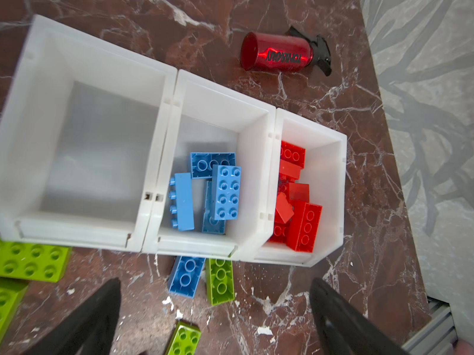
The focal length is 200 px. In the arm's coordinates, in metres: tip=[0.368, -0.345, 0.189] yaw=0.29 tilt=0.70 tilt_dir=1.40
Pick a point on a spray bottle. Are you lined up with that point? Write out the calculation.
Spray bottle: at (276, 55)
Spot straight below the gripper: (169, 245)
Offset right in the image: about 0.149 m
Offset up in the image: about 0.247 m
Image right, in the arm's axes = (cos(yaw), sin(yaw)) = (cos(0.29), sin(0.29)) = (0.958, 0.286)
Image up, in the arm's axes = (-sin(yaw), cos(yaw)) = (-0.286, 0.958)
Move = offset right * image right + offset up * image up = 0.149 * (0.958, 0.286) + 0.247 * (-0.286, 0.958) = (0.072, 0.279) m
New position = tip + move = (0.368, -0.345) + (0.072, 0.279) = (0.440, -0.066) m
Length of the move = sqrt(0.072^2 + 0.279^2) = 0.288 m
Lined up (within 0.02 m)? 0.288 >= 0.02, so no
